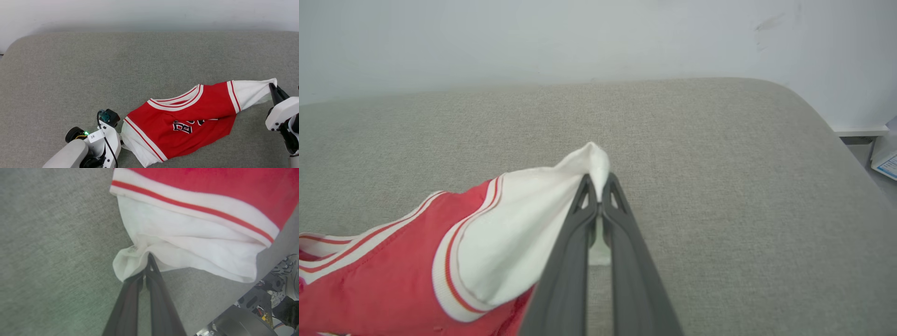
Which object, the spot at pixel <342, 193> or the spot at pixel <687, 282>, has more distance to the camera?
spot at pixel <342, 193>
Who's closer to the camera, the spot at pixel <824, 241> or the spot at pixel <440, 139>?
spot at pixel <824, 241>
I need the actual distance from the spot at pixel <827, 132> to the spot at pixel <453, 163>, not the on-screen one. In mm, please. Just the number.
472
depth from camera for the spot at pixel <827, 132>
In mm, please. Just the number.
285
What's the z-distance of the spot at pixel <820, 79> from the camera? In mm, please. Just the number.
511
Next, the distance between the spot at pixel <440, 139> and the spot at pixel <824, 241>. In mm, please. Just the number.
435
